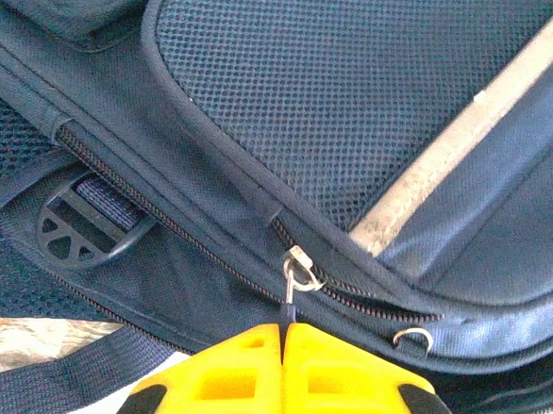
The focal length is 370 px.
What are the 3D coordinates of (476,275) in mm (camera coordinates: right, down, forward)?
(56, 19, 104)

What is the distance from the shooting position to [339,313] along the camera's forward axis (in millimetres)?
105

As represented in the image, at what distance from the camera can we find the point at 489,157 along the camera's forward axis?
0.112 meters

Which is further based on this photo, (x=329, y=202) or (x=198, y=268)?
(x=198, y=268)

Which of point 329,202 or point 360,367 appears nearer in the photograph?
point 360,367

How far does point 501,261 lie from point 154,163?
0.347 ft

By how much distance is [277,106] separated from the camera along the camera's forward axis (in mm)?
107

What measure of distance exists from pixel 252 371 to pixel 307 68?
0.282 ft

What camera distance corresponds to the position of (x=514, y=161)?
11.4 cm

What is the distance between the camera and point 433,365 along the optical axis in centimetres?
11.1

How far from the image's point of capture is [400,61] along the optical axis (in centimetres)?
11.8

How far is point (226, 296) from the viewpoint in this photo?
0.122 m

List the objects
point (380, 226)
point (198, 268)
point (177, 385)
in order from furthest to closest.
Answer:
point (198, 268) → point (380, 226) → point (177, 385)

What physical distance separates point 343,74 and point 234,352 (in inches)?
3.36

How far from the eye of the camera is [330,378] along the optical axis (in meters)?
0.071

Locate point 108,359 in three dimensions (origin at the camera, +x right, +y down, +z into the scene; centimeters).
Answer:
(-7.6, 6.9, 16.5)

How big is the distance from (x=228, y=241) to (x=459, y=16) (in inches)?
4.79

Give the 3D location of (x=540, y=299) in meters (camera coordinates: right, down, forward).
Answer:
(0.076, 0.027, 0.105)

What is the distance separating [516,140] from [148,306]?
133 millimetres

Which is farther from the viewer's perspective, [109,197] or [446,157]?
[109,197]

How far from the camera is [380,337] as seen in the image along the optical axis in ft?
0.356

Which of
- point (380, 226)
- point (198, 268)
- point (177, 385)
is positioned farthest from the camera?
point (198, 268)

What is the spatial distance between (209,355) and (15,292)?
0.437 ft
